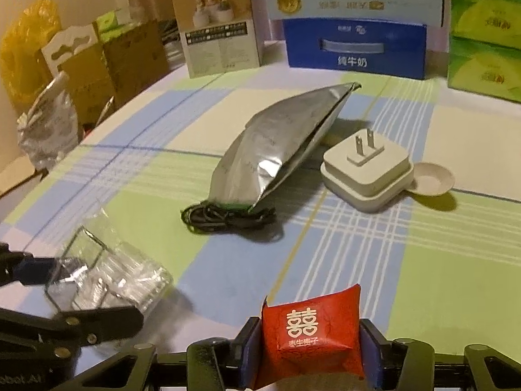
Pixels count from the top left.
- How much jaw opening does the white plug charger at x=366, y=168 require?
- 0.066 metres
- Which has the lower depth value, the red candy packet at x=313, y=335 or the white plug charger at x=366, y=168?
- the red candy packet
